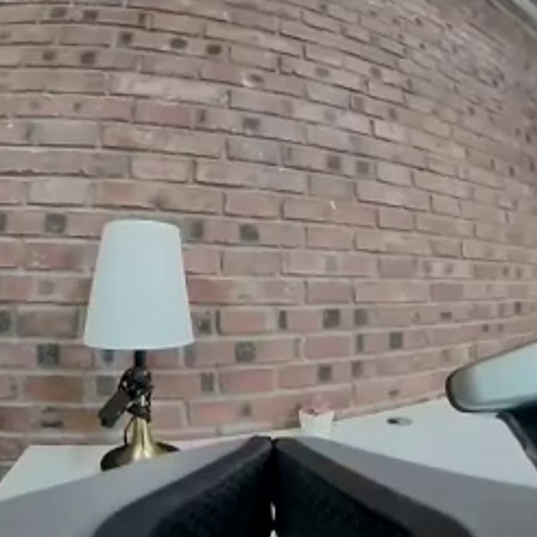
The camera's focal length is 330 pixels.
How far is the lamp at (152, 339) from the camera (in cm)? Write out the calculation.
True size ≈ 13.6 cm
Endpoints: (93, 347), (193, 334)
Size in pixels = √((193 − 93)² + (347 − 334)²) = 101 px
Depth = focal length × true size / size in pixels = 330 × 13.6 / 101 = 44.4 cm
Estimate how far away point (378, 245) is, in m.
0.758
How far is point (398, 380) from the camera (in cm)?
75.9
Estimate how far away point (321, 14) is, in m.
0.754
